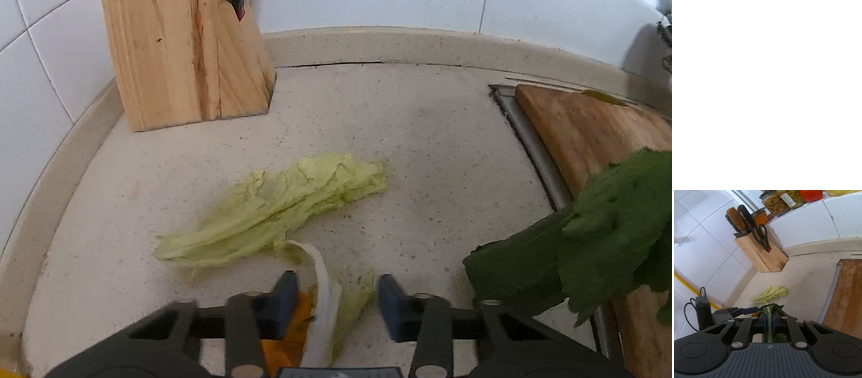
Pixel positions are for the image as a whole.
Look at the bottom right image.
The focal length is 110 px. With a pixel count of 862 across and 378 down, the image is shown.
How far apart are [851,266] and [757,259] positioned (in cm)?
36.0

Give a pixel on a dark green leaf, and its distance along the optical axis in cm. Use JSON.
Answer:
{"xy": [770, 309], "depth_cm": 11.3}

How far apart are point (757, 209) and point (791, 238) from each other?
0.326 metres

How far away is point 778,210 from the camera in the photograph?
33.8 centimetres

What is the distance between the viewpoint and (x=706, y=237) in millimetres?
440

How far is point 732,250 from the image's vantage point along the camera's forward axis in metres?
0.531

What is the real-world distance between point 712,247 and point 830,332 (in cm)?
56.2

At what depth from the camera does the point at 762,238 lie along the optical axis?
0.378 m

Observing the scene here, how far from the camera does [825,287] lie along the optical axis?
25.2 cm

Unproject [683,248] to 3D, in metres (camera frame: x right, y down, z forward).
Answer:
(-0.407, -0.175, 0.377)

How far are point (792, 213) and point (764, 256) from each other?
0.195m

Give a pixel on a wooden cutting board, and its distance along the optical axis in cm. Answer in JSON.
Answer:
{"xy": [857, 298], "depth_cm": 15.3}

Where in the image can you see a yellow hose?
(676,276)

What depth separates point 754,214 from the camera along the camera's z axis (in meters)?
0.402

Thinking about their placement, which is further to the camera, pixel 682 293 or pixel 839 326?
pixel 682 293

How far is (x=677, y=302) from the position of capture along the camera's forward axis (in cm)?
38.4

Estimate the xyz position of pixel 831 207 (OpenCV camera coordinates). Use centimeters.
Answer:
(16.7, -20.8, 19.8)

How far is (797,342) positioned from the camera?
5.6cm

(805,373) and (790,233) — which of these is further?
(790,233)

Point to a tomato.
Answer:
(811, 194)

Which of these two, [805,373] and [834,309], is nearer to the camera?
[805,373]
